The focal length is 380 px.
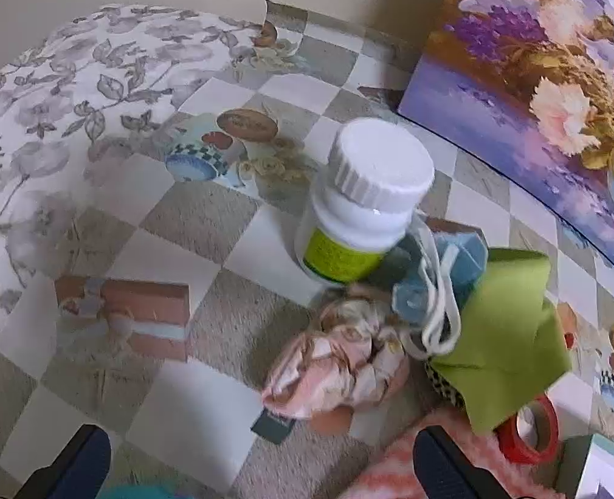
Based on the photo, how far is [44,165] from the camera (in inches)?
9.97

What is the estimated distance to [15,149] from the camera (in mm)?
259

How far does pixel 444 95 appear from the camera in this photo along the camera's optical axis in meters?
0.329

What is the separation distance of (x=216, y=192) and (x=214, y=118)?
86mm

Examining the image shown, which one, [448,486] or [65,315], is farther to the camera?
[65,315]

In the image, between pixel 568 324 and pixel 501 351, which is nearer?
pixel 501 351

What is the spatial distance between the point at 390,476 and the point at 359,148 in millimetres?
163

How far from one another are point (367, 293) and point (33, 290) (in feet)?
0.712

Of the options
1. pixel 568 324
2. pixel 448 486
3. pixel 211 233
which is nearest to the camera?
pixel 448 486

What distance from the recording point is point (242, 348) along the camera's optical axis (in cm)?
20.8

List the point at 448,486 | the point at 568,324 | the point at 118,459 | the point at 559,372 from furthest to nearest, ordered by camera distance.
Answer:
the point at 568,324 > the point at 559,372 > the point at 118,459 > the point at 448,486

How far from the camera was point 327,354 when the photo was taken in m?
0.190

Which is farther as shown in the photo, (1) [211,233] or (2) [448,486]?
(1) [211,233]

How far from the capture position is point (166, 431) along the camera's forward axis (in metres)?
0.175

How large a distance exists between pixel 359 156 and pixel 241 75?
24.7 centimetres

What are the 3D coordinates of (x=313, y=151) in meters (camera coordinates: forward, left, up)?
(0.305, -0.007, 0.083)

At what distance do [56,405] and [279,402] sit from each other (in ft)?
0.435

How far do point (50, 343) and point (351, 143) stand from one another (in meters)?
0.205

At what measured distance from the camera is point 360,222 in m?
0.180

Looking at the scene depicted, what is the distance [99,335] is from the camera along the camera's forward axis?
7.62 inches

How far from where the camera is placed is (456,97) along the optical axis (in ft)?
1.069

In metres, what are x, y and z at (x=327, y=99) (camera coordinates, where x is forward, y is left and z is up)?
(0.350, -0.024, 0.149)

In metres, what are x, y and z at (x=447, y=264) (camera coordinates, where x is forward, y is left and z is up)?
(0.185, -0.073, -0.006)
